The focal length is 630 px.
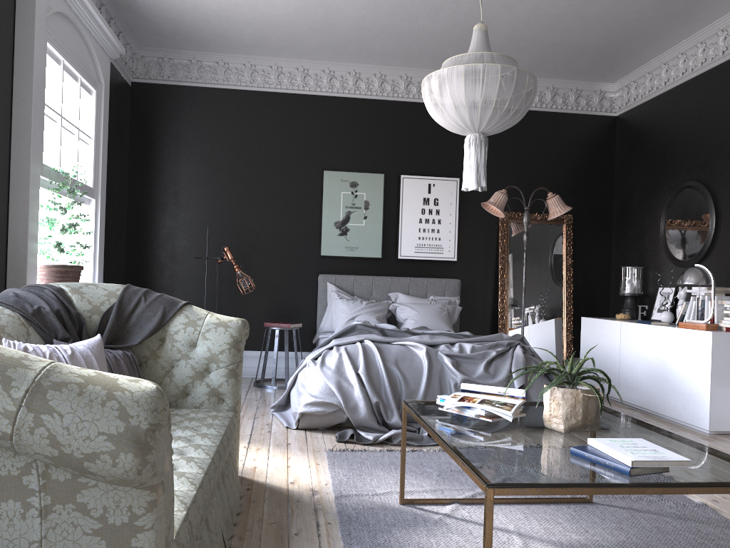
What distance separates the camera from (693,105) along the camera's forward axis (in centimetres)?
675

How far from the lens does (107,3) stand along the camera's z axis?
20.3 ft

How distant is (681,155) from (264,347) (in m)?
5.26

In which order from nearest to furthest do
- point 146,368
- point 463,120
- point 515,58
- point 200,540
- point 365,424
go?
point 200,540
point 146,368
point 463,120
point 365,424
point 515,58

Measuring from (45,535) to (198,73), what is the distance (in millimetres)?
7049

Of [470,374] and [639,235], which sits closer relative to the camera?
[470,374]

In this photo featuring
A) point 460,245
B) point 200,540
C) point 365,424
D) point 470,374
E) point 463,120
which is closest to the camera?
point 200,540

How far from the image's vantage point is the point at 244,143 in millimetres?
7754

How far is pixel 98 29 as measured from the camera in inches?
220

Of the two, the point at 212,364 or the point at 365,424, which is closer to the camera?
the point at 212,364

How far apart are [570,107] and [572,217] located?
1.44 meters

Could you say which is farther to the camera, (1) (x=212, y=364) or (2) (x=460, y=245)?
(2) (x=460, y=245)

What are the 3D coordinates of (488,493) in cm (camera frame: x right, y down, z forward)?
(39, 64, 197)

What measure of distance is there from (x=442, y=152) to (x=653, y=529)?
18.8 feet

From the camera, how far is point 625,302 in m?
7.51

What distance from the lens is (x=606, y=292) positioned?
27.4 ft

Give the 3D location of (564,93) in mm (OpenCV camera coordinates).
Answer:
(2598, -2503, 8212)

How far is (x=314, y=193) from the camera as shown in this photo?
7.86 metres

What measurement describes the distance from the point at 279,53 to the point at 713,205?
5068 millimetres

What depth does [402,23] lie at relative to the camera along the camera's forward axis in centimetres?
656

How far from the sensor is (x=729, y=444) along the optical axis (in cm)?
509

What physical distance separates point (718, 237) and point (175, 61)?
250 inches

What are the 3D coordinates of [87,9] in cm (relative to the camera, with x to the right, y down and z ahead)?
(-231, -231, 527)
